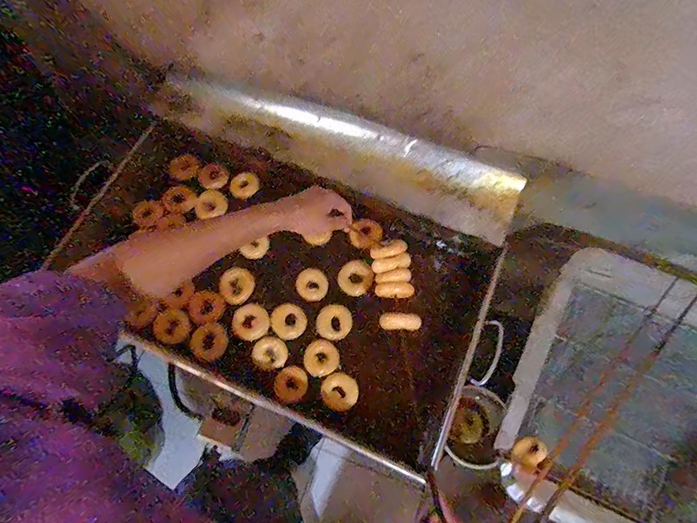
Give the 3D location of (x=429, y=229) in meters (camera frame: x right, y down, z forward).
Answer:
(0.183, -0.073, 0.858)

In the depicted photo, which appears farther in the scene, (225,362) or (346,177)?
(346,177)

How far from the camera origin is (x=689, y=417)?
74.0 centimetres

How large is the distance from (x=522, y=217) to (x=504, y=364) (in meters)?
0.30

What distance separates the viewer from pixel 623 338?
77.2 cm

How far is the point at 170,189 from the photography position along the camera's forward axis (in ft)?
2.99

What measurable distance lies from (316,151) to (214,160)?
0.25 meters

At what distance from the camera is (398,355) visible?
31.81 inches

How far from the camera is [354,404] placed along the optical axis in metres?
0.77

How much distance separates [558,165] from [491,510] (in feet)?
2.10

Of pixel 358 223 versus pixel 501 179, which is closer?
pixel 501 179

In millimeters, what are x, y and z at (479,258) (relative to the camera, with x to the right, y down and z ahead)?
(283, -6, 828)

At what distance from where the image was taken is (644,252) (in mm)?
733

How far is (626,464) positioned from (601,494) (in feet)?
0.25

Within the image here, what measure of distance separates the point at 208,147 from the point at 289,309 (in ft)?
1.40

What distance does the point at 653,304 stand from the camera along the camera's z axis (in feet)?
2.44

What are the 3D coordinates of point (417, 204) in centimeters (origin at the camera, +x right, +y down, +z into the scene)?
(15.4, -12.8, 85.8)

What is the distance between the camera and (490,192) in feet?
2.62

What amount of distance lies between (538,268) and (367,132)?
1.484ft

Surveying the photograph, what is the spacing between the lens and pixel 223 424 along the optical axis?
86.5 centimetres
